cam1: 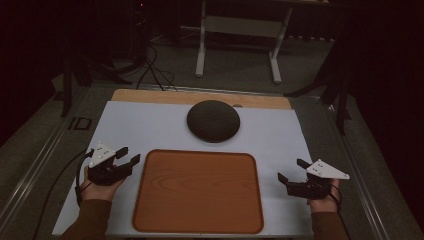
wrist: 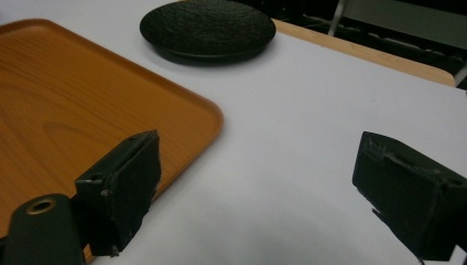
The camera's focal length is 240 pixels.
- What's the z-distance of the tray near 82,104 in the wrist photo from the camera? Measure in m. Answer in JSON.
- {"answer_m": 0.263}
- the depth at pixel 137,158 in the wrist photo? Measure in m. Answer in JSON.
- {"answer_m": 0.074}
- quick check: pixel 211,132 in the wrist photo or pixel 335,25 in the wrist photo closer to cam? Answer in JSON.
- {"answer": "pixel 211,132 in the wrist photo"}
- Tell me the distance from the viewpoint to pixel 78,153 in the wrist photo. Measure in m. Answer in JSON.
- {"answer_m": 0.217}
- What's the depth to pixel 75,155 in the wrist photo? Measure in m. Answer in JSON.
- {"answer_m": 0.217}
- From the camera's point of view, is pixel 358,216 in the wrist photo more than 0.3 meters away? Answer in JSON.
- {"answer": false}
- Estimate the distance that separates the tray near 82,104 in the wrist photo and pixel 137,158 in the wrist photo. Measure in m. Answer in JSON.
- {"answer_m": 0.236}
